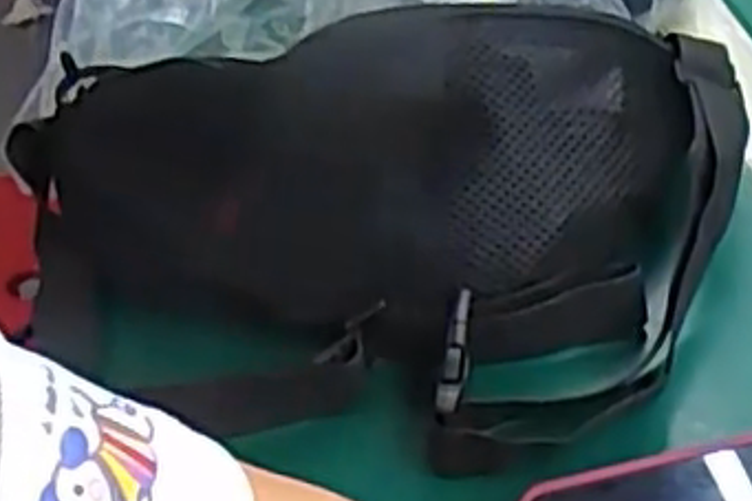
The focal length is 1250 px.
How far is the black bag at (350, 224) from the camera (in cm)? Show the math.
Edges: (5, 143), (748, 138)
Actual size: about 29.4 cm
Size in the image = sqrt((748 - 5)^2 + (143 - 138)^2) = 743 px
Distance = focal length * actual size / size in the image = 1250 * 29.4 / 743 = 49.5 cm
